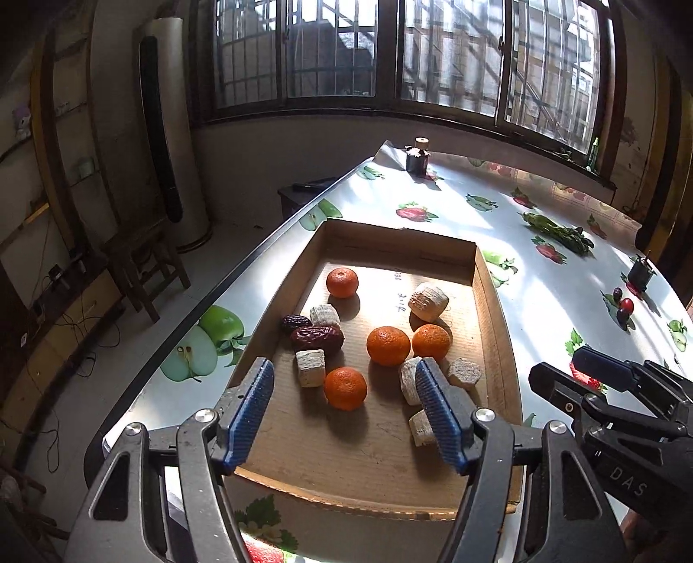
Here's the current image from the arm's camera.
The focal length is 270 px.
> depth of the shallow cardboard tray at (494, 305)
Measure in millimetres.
About 234 mm.
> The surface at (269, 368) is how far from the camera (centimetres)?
Around 11.0 cm.
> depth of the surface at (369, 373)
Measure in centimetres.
It's 21.2 cm away.
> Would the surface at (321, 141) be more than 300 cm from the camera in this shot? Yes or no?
no
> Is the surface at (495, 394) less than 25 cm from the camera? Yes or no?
yes
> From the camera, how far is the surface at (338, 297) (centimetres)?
The depth is 27.6 cm.
